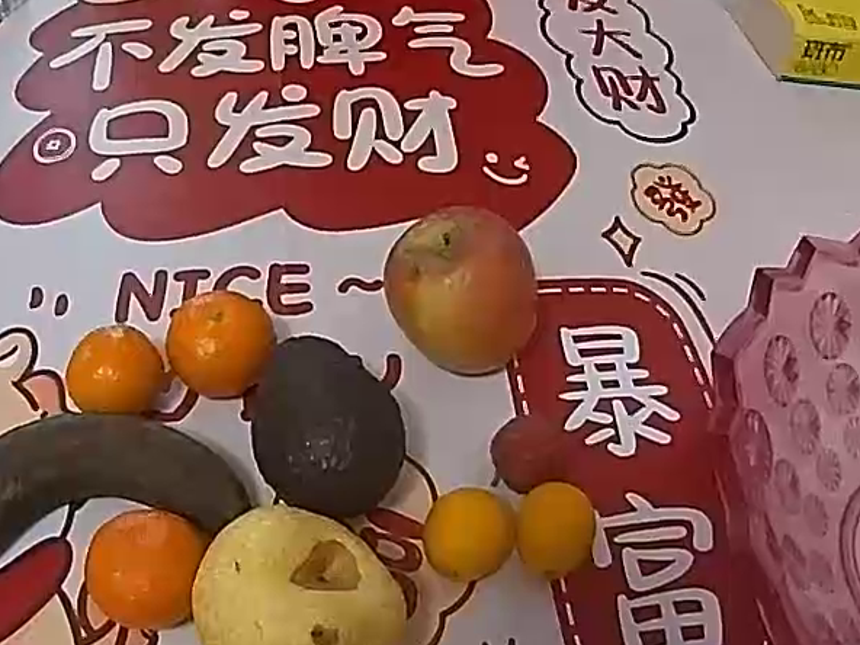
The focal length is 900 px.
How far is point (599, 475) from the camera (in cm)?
36.0
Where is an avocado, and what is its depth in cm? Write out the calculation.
Location: (329, 429)
Edge pixels: (251, 390), (399, 473)
Apparent size = sqrt((399 - 251)**2 + (473 - 390)**2) = 170 px
Real size ~ 6.3 cm
Distance = focal length * real size / apparent size = 900 * 6.3 / 170 = 33.4 cm
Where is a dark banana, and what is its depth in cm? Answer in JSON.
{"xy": [74, 480], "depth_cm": 33.7}
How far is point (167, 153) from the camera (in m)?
0.474
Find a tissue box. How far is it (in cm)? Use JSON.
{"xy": [837, 29], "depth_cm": 48.8}
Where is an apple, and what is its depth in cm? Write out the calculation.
Location: (462, 291)
Edge pixels: (461, 207), (461, 375)
Apparent size = 375 - 207 = 168 px
Real size ~ 7.1 cm
Distance = focal length * real size / apparent size = 900 * 7.1 / 168 = 38.0 cm
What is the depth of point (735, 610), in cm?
32.5
